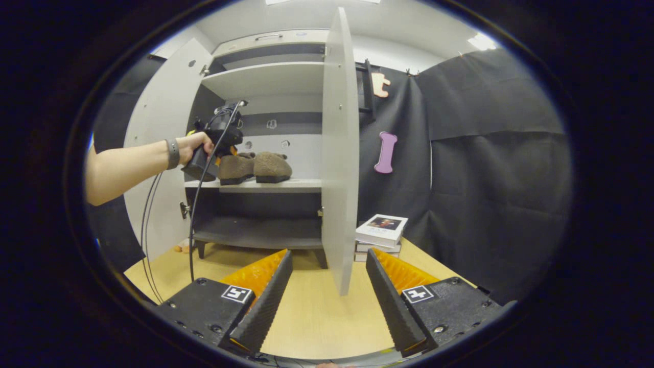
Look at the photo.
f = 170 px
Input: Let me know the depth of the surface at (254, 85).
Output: The surface at (254, 85) appears at a camera distance of 488 mm.
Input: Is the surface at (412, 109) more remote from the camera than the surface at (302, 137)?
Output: Yes.
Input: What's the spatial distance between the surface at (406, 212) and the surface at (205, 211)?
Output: In the real scene, the surface at (406, 212) and the surface at (205, 211) are separated by 1161 mm, point to point.
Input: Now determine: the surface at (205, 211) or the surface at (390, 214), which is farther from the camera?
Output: Out of the surface at (205, 211) and the surface at (390, 214), the one further from the camera is the surface at (390, 214).
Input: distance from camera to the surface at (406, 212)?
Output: The surface at (406, 212) has a depth from the camera of 1026 mm.
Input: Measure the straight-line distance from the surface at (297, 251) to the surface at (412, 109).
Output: Measured point to point, the surface at (297, 251) and the surface at (412, 109) are 1198 mm apart.
